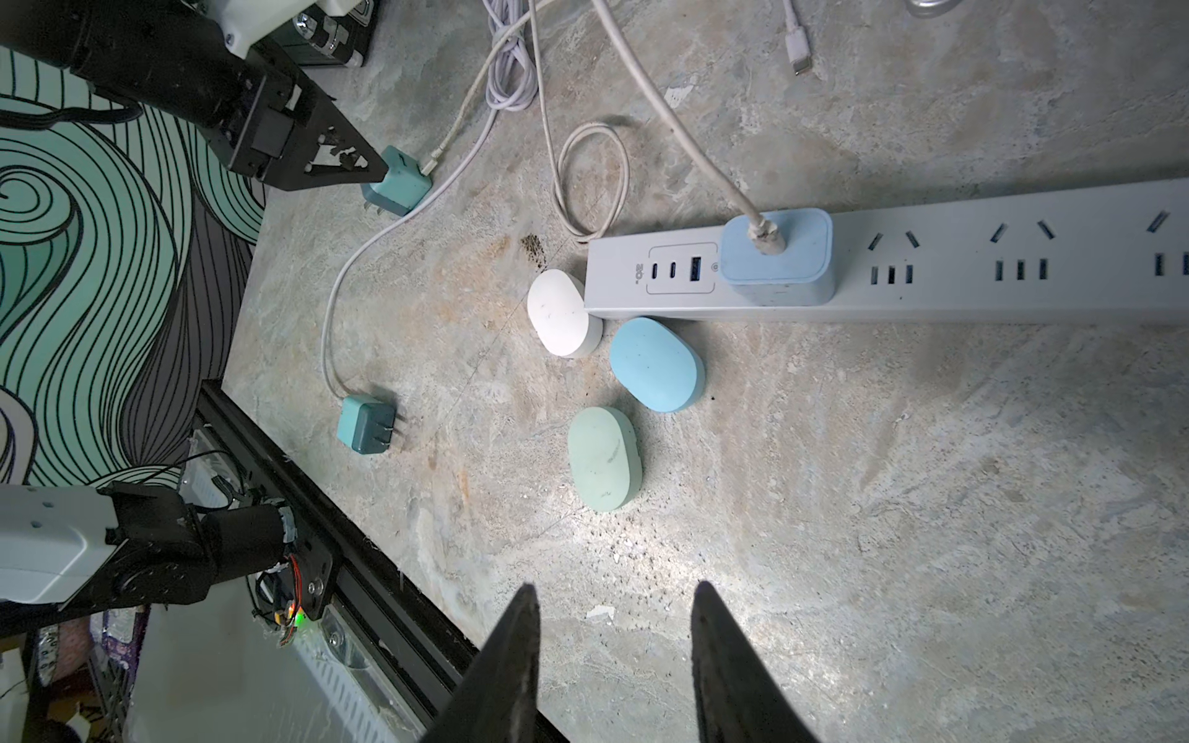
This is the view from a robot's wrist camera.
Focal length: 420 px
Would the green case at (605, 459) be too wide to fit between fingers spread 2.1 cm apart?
Yes.
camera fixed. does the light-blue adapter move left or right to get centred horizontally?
left
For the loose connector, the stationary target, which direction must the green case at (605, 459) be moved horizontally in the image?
right
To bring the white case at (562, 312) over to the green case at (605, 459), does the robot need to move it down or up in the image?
down
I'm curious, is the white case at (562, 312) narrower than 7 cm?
Yes.
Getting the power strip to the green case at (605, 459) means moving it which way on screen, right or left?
left
